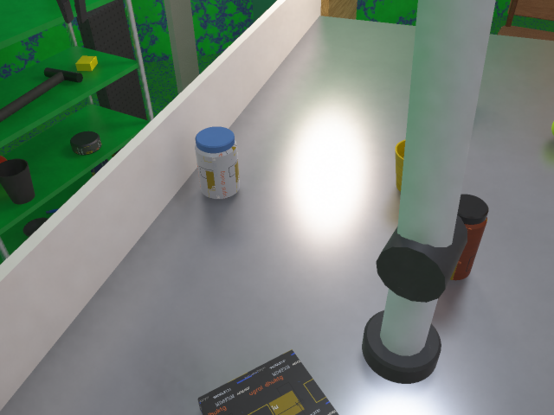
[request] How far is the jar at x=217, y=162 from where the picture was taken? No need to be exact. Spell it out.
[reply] ninety-one centimetres
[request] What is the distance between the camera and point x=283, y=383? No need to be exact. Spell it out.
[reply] sixty-five centimetres
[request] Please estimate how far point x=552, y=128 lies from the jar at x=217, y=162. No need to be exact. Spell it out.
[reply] seventy-three centimetres
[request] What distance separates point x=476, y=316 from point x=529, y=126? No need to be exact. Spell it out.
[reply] sixty centimetres
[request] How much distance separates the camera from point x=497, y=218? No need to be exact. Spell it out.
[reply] ninety-two centimetres
